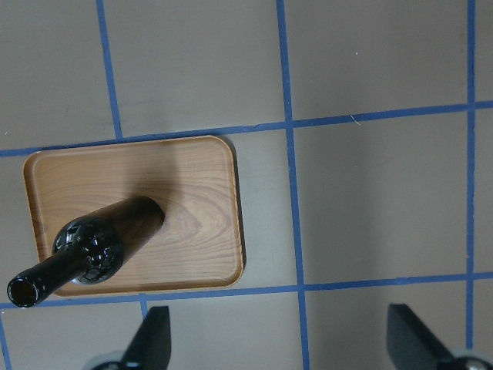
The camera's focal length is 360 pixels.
Input: Before grasping the bottle, should you move the gripper right? Return a boolean.
Output: false
Input: What's the distance from my viewpoint to the bottle?
Output: 35.5 cm
